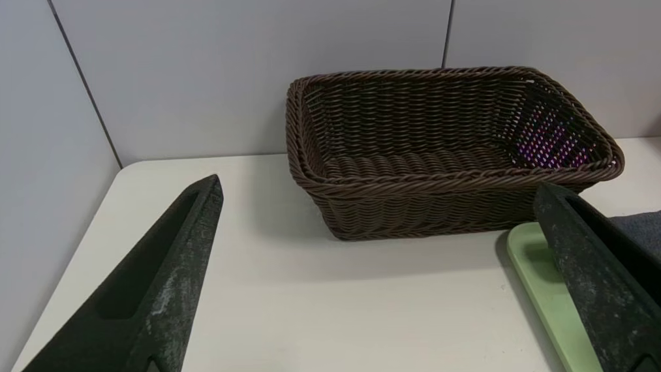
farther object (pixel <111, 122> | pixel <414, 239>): Pixel <111, 122>
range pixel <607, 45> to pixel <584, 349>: 35.5 cm
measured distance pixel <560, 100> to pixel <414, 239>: 21.4 cm
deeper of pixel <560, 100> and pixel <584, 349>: Pixel <560, 100>
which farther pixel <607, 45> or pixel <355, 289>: Pixel <607, 45>
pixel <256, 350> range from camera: 33.3 cm
